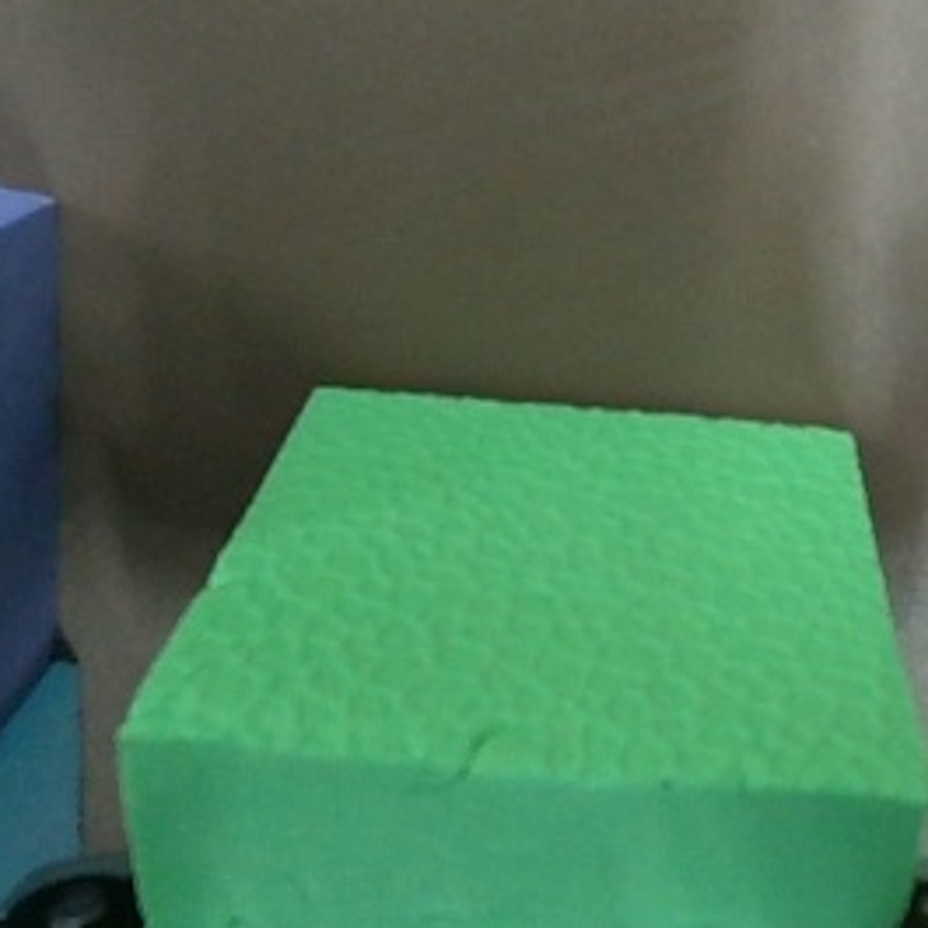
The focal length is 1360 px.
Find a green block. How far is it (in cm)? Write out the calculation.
Position in the image: (537, 761)
Edges: (120, 766), (926, 766)
Size in pixels = 926 - 120 = 806 px
Real size ≈ 5.9 cm
Depth = focal length * real size / size in pixels = 1360 * 5.9 / 806 = 10.0 cm
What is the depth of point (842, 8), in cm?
13.9
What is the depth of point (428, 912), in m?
0.102
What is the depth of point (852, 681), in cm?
11.0
